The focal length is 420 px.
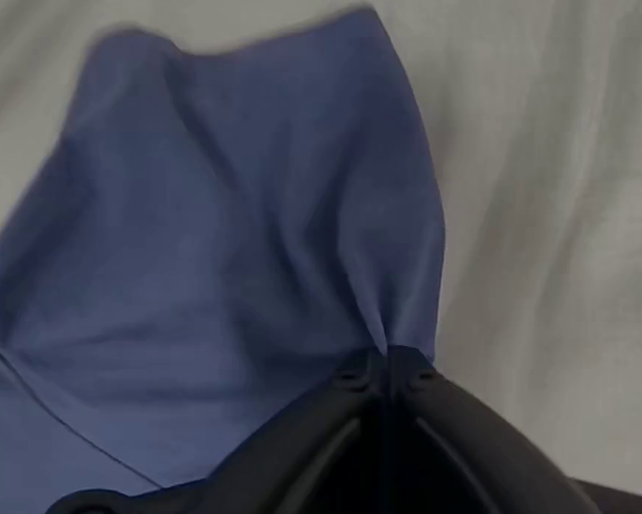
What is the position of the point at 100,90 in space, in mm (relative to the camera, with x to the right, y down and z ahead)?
(-94, -64, 152)

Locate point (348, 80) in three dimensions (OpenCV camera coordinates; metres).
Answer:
(0.009, -0.067, 0.149)

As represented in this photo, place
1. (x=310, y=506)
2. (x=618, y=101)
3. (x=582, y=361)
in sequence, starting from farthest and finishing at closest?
1. (x=618, y=101)
2. (x=582, y=361)
3. (x=310, y=506)

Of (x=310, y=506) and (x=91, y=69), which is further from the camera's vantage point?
(x=91, y=69)

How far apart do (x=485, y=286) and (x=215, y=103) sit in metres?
0.12

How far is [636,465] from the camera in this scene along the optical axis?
0.364ft

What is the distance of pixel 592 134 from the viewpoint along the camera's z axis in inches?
5.42

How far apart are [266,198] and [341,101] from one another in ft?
0.15

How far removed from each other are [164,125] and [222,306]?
7.0 centimetres

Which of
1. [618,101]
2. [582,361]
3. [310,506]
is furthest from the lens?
[618,101]

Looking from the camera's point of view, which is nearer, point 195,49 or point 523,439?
point 523,439

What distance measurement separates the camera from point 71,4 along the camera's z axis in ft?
0.55

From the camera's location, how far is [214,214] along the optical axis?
0.14 meters

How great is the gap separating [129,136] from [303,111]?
6.7 cm

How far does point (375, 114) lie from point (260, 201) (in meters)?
0.05

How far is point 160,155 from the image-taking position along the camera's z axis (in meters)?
0.14

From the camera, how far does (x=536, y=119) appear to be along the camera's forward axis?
0.462 ft

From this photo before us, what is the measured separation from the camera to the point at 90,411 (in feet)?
0.42

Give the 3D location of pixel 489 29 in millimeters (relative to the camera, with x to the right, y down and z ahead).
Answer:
(72, -97, 153)

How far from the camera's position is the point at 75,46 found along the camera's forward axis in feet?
0.52

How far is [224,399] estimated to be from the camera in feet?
0.42

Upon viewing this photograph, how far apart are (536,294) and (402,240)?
4.9 centimetres
